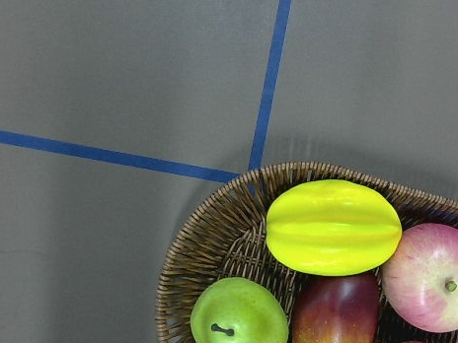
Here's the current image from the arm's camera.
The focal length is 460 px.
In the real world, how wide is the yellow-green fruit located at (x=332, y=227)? My estimate is 10.0 centimeters.
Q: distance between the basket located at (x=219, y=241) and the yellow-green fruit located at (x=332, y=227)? I get 10.6 centimeters.
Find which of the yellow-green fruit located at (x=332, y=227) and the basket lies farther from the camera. The basket lies farther out.
